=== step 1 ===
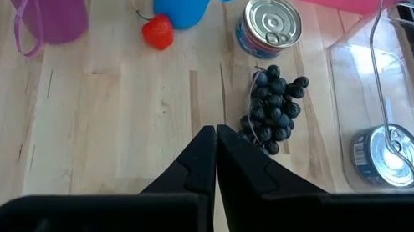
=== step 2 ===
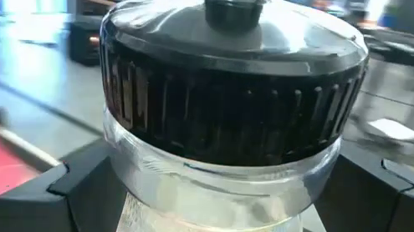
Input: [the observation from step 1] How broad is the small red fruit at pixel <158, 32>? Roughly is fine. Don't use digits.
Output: Forty millimetres.
